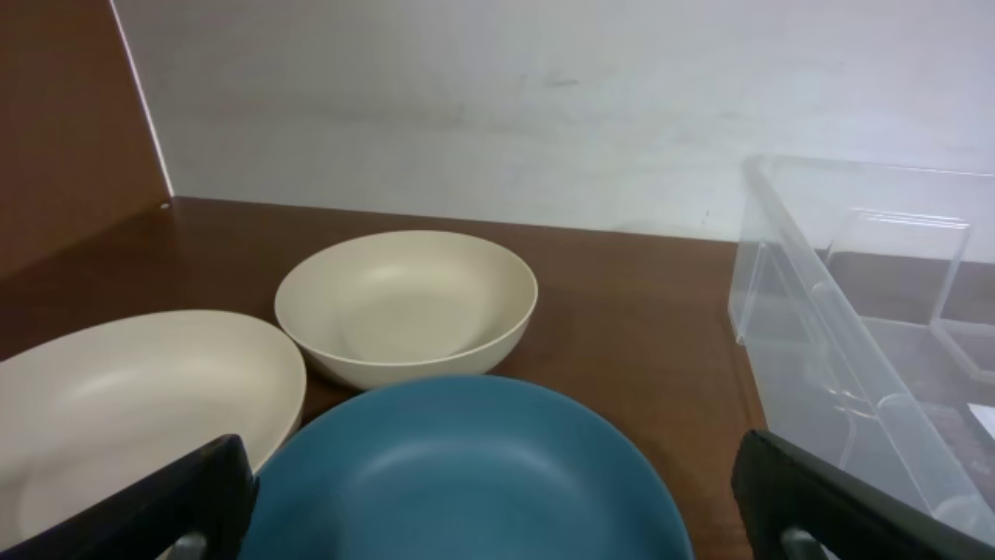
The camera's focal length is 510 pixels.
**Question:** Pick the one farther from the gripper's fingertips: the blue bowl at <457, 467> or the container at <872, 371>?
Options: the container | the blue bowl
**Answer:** the blue bowl

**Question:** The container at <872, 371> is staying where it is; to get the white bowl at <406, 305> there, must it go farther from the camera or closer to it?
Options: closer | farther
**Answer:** closer

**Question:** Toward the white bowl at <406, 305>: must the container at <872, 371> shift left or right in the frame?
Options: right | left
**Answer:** left

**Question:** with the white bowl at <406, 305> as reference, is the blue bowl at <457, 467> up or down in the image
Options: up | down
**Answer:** down

